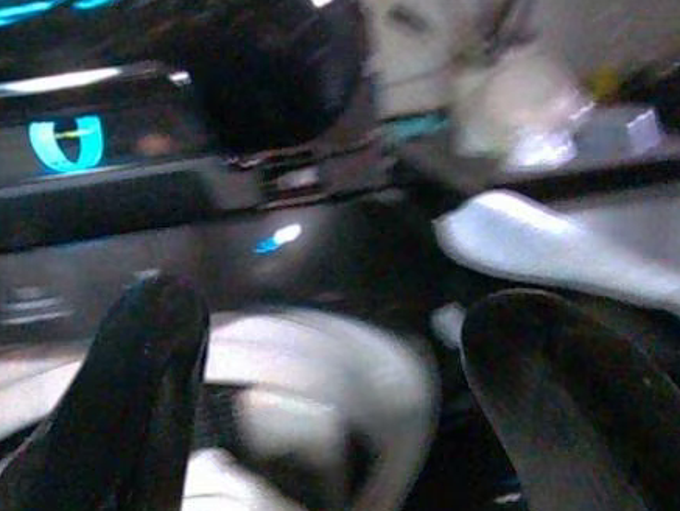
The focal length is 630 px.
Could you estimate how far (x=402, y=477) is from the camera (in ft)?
1.222

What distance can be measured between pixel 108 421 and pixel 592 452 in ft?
0.172

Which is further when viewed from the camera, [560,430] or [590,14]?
[590,14]

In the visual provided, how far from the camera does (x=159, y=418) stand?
6.7 cm

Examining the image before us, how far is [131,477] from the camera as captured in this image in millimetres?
59

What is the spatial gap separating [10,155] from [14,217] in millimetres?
42

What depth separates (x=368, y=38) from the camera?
0.447 m

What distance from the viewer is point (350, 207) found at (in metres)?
0.467

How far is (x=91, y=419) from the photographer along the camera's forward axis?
0.063m

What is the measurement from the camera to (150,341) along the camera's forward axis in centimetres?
7.5

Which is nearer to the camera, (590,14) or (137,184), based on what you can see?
(137,184)

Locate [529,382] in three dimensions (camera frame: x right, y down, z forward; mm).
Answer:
(25, 17, 84)

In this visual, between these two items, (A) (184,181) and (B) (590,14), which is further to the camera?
(B) (590,14)

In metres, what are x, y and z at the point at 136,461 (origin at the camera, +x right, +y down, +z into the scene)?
(-0.020, 0.020, 0.060)

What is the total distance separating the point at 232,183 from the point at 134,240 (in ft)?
0.267

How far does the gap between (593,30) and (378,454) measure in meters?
0.767

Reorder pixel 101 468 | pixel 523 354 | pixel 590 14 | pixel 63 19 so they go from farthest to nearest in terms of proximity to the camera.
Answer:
pixel 590 14, pixel 63 19, pixel 523 354, pixel 101 468

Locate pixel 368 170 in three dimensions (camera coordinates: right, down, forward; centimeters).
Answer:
(2.0, -6.2, 47.0)

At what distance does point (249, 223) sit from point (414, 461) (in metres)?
0.200

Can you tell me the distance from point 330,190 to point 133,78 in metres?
0.159

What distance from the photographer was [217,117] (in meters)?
0.436

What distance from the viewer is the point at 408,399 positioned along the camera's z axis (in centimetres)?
41.0

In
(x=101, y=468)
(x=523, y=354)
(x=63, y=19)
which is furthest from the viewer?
(x=63, y=19)
